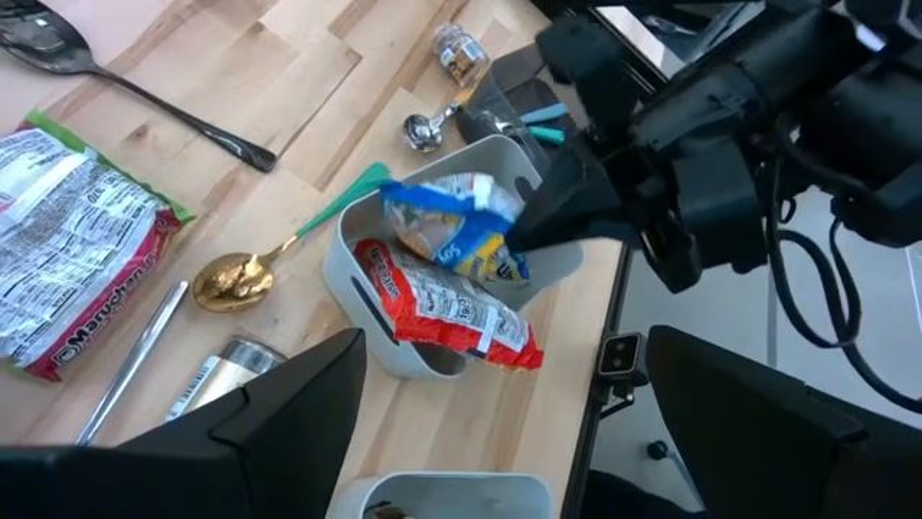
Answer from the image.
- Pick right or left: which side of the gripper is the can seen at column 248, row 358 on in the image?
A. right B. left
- B. left
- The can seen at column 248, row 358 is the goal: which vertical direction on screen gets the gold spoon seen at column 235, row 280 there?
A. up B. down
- B. down
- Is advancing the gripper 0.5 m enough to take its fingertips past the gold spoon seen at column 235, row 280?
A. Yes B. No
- A. Yes
